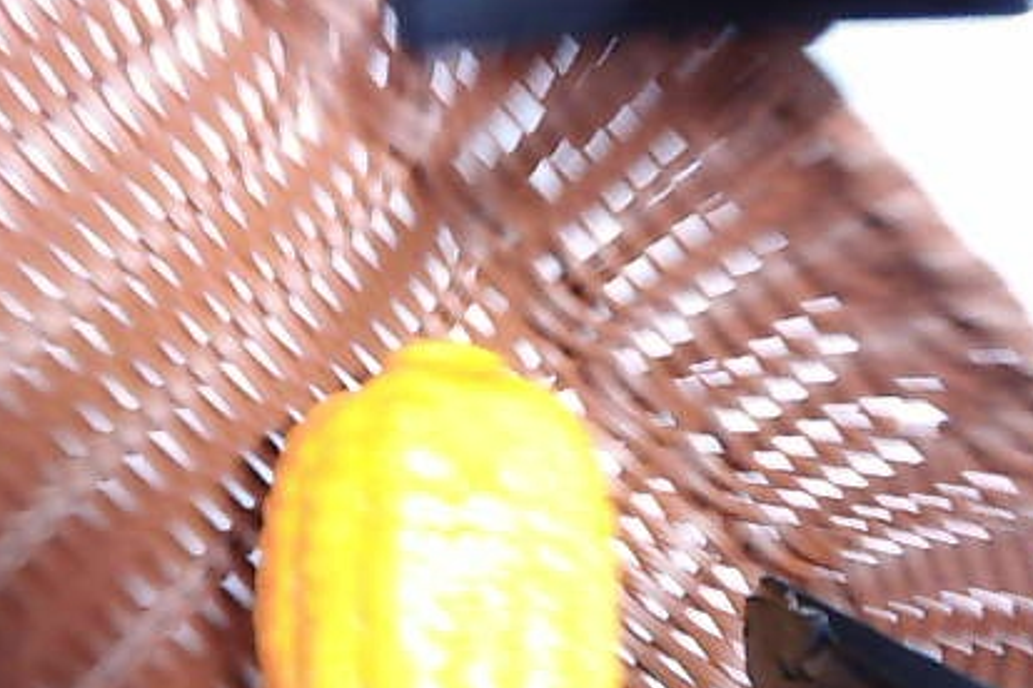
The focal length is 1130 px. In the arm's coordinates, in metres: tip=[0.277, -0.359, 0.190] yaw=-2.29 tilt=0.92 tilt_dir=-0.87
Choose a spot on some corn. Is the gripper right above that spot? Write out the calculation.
Corn: pixel (442, 666)
Where the gripper would land: (367, 621)
Error right in the picture ≈ 0.007 m
Error up in the picture ≈ -0.008 m
Picture right, in the arm's axes = (cos(yaw), sin(yaw)) = (cos(-2.29), sin(-2.29)) = (-0.659, -0.752)
Picture up, in the arm's axes = (-sin(yaw), cos(yaw)) = (0.752, -0.659)
Move = error right × picture right + error up × picture up = 0.007 × (-0.659, -0.752) + (-0.008) × (0.752, -0.659) = (-0.011, 0.000) m
New position = tip + move = (0.277, -0.359) + (-0.011, 0.000) = (0.266, -0.359) m
Distance to move = √((-0.011)² + 0.000²) = 0.011 m
Lined up (within 0.02 m)? 0.011 < 0.02, so yes
